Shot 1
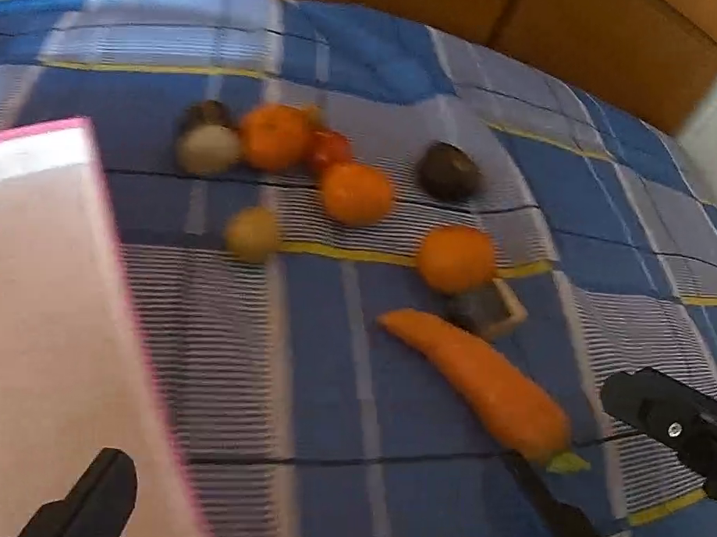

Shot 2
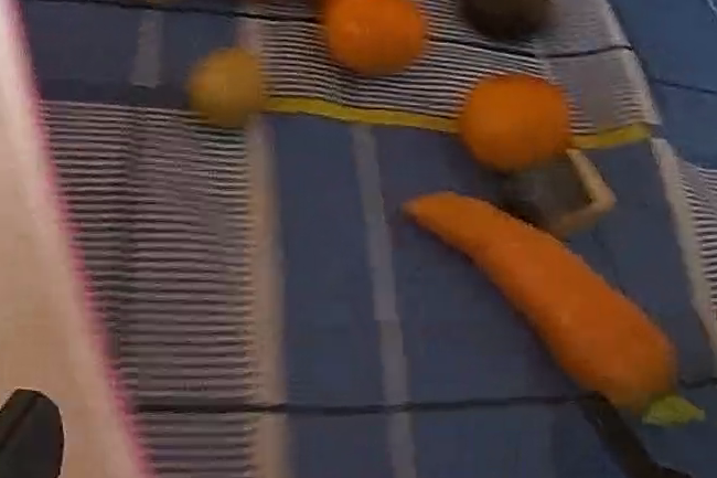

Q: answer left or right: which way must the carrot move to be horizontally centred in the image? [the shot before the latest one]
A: left
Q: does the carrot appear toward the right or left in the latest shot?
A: right
